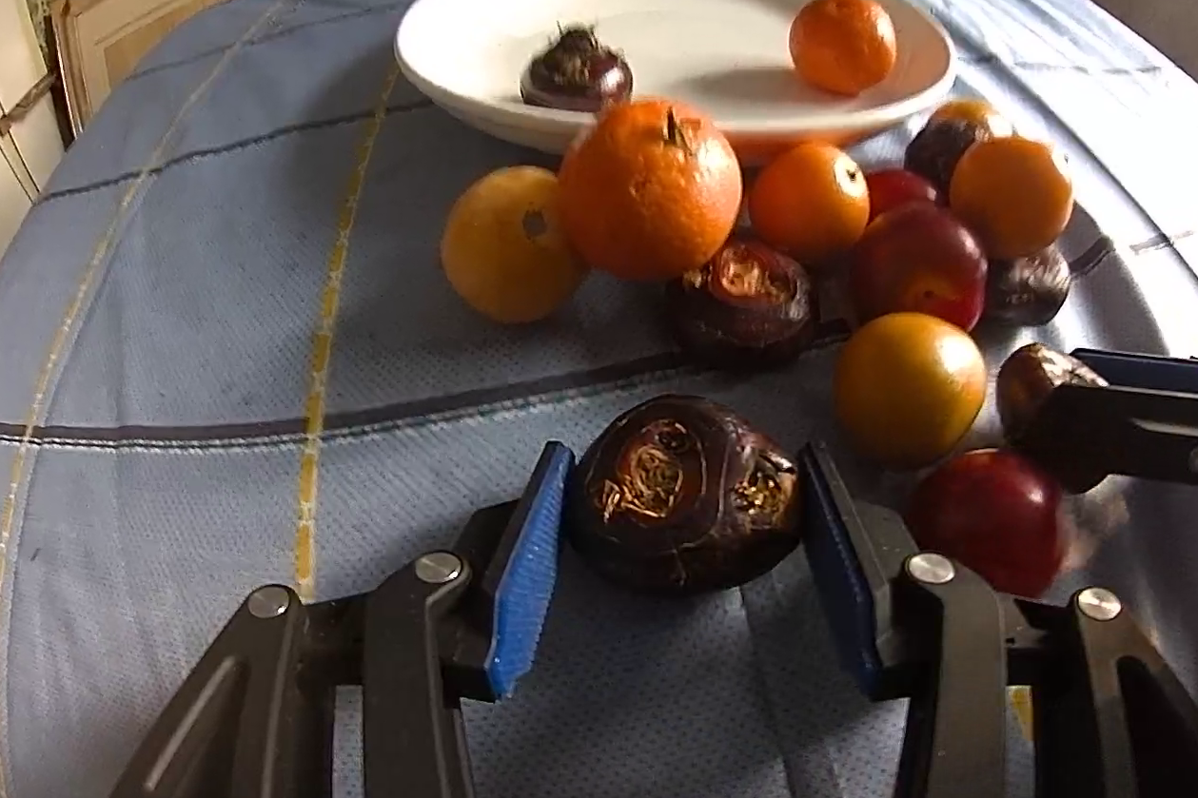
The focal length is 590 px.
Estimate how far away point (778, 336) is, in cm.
14.4
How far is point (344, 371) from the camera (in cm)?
14.9
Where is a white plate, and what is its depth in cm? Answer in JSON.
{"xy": [698, 15], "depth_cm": 29.5}
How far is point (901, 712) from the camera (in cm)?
9.8
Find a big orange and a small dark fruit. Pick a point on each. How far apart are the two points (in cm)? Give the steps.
Big orange: pixel (651, 186), depth: about 12.5 cm
Small dark fruit: pixel (682, 500), depth: about 10.4 cm
Offset across the image: about 6.2 cm
Depth offset = 12.5 - 10.4 = 2.1 cm
Straight-line distance = sqrt(offset across the image^2 + depth offset^2) = sqrt(6.2^2 + 2.1^2) = 6.5 cm
